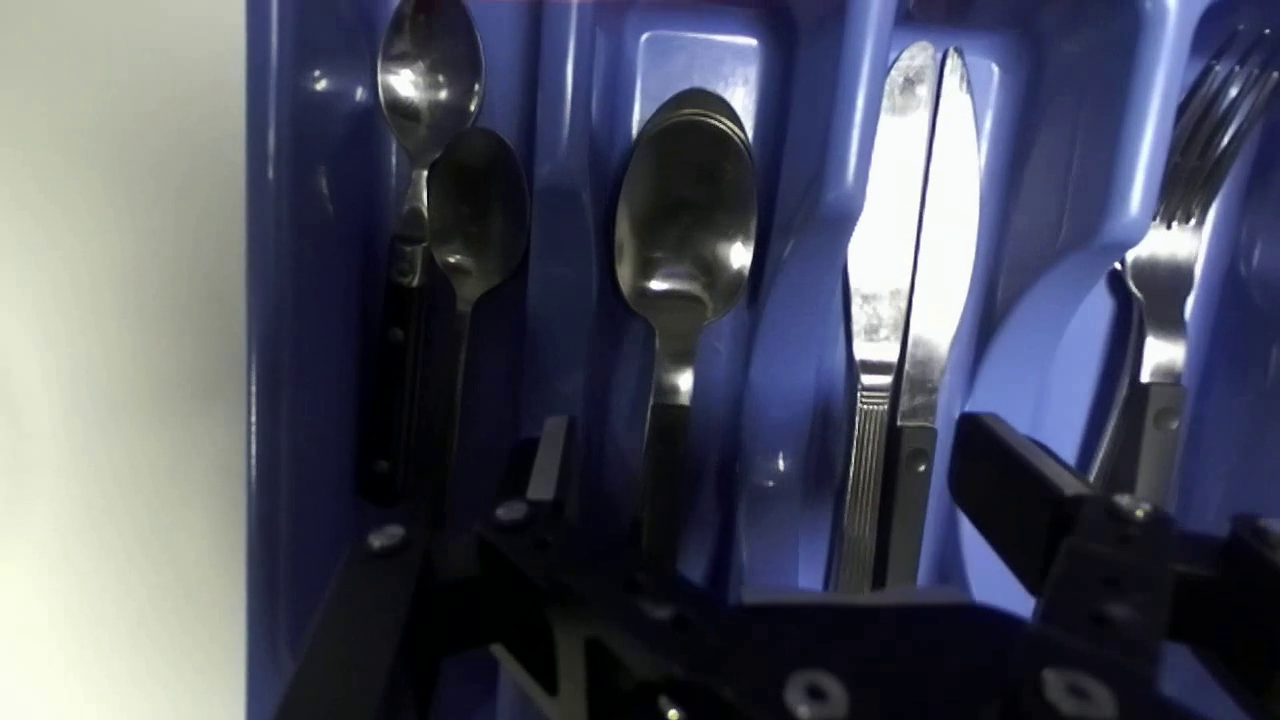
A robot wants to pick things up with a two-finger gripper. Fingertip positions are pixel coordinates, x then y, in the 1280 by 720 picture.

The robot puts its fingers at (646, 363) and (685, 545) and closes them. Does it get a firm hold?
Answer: No

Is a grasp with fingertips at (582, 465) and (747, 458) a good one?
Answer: Yes

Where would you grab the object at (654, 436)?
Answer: [[598, 460], [732, 466]]

